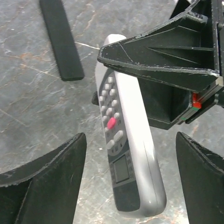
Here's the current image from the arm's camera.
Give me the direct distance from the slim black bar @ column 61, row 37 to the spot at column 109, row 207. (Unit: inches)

Around 11 inches, point to point.

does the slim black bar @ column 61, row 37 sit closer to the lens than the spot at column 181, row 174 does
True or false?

false

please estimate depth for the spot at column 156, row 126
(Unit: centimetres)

20 centimetres from the camera.

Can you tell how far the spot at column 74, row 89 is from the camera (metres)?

Looks like 0.33 metres.

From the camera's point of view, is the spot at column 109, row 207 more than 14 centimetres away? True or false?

true

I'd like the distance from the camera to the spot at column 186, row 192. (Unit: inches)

The spot at column 186, row 192 sits about 4 inches away.

